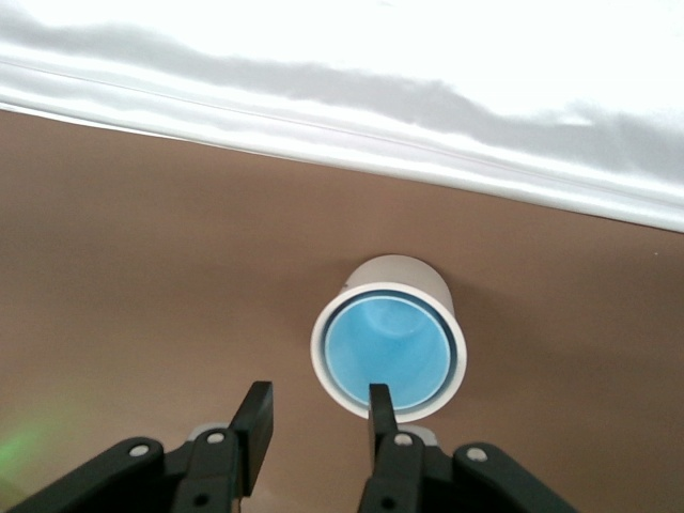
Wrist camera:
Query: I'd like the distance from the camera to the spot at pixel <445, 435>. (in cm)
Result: 35 cm
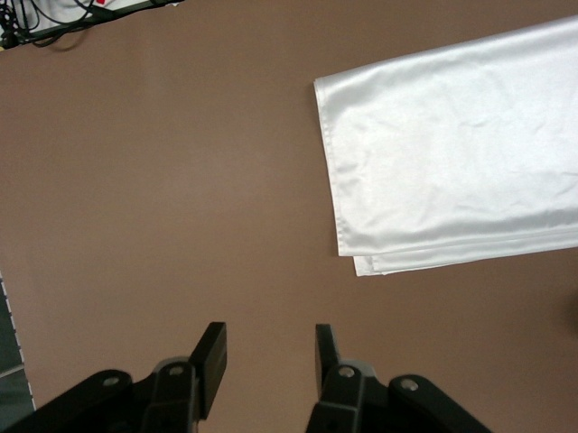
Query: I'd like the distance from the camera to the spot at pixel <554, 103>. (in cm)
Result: 55 cm
